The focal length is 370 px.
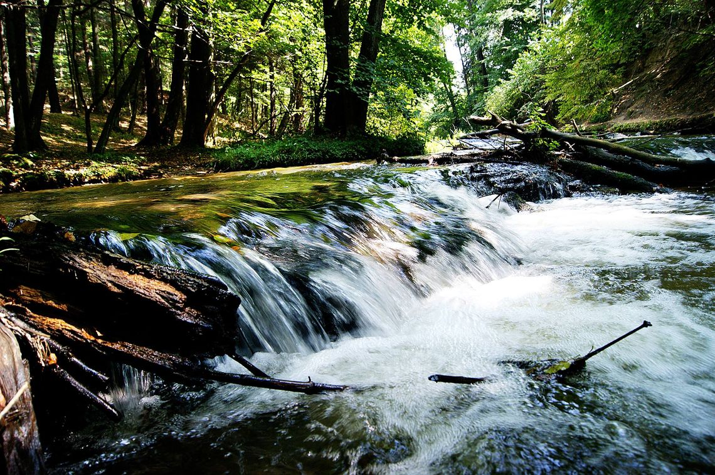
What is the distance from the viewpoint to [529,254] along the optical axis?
4883mm

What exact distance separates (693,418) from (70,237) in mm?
3288

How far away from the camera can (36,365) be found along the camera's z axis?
1.42m

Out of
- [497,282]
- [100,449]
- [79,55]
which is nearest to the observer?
[100,449]

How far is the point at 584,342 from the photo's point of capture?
7.80 feet

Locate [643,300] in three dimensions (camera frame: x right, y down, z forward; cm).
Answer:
(225, 50, 295)

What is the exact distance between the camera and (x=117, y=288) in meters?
1.75

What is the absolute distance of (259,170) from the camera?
1017 centimetres

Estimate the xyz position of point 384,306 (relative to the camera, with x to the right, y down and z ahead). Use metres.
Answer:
(0.24, 0.60, 3.25)

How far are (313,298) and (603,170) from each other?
25.5 ft

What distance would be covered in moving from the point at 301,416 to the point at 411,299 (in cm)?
191

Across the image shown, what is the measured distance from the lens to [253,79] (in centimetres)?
1761

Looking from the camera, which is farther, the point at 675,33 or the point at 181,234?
the point at 675,33

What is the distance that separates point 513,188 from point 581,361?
6.20 m

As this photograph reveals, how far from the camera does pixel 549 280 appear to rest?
12.2 ft

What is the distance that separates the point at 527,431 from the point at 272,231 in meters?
2.93

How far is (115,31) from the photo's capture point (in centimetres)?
1789

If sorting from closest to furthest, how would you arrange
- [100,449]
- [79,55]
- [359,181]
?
[100,449] → [359,181] → [79,55]

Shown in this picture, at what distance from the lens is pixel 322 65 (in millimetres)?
16797

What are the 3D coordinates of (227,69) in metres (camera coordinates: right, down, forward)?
(-5.43, -7.06, 15.72)

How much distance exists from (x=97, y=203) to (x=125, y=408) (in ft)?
13.1

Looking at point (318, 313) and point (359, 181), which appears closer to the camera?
point (318, 313)

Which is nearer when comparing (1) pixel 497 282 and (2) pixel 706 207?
(1) pixel 497 282
